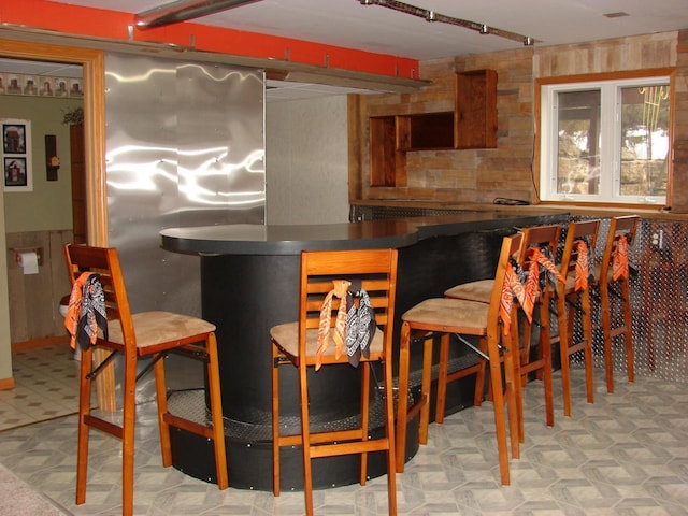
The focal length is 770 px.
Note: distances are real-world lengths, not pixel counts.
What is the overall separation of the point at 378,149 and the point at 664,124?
8.01 ft

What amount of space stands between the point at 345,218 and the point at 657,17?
10.7 feet

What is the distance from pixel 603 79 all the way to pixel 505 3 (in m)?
1.47

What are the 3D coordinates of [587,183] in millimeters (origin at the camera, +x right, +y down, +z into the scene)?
(1828, -561, 5777)

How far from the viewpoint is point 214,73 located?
16.1 ft

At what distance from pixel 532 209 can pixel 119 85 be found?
3.04m

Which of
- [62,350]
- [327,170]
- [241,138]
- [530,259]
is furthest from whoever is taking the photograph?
[327,170]

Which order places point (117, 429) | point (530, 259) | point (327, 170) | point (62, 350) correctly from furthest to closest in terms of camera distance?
point (327, 170) → point (62, 350) → point (530, 259) → point (117, 429)

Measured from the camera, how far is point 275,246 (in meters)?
3.10

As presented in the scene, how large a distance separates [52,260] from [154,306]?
2050mm

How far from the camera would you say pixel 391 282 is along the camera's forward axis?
288 cm

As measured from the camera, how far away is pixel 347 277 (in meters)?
3.37

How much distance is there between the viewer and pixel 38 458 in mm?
3779

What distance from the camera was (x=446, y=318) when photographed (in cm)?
334

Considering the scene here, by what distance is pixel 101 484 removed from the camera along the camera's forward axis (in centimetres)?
346

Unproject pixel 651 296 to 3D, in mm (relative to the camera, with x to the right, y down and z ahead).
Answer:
(2037, 252, 5090)

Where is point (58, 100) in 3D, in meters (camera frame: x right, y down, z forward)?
(-2.32, -1.28, 6.27)

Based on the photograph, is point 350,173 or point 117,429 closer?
point 117,429

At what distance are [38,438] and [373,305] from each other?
222cm

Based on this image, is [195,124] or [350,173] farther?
[350,173]

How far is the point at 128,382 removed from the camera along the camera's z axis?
2949 millimetres

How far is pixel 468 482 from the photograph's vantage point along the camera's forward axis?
3463 mm

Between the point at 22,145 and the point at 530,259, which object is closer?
the point at 530,259
